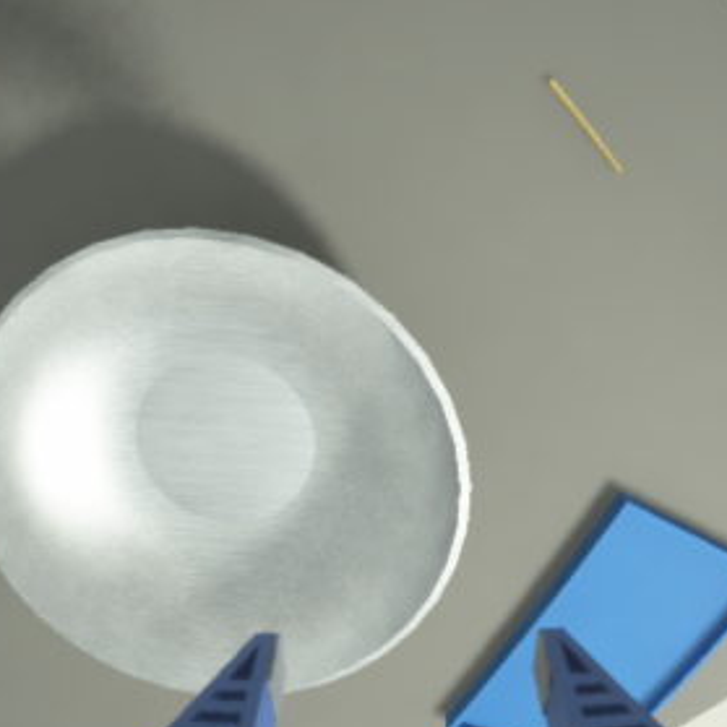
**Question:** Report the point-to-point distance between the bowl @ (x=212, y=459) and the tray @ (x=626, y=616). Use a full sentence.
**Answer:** The Euclidean distance from the bowl @ (x=212, y=459) to the tray @ (x=626, y=616) measures 215 millimeters.

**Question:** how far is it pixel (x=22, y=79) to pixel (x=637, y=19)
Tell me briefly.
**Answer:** Pixel (x=22, y=79) and pixel (x=637, y=19) sit about 233 millimeters from each other.

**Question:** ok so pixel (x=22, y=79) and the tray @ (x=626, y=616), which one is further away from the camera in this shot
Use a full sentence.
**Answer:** Between pixel (x=22, y=79) and the tray @ (x=626, y=616), the one lying at greater depth is the tray @ (x=626, y=616).

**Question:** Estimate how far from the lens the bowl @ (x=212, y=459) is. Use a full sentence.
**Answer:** The distance from the camera to the bowl @ (x=212, y=459) is 277 millimeters.

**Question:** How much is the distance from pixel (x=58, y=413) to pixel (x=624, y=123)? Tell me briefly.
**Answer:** The estimated distance from pixel (x=624, y=123) to pixel (x=58, y=413) is 248 millimeters.

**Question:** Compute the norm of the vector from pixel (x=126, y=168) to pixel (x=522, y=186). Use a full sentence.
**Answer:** Measured point to point, pixel (x=126, y=168) and pixel (x=522, y=186) are 148 millimeters apart.

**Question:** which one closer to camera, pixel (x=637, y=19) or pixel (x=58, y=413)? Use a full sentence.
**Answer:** In this photo, of pixel (x=637, y=19) and pixel (x=58, y=413), the one closer to the camera is pixel (x=637, y=19).

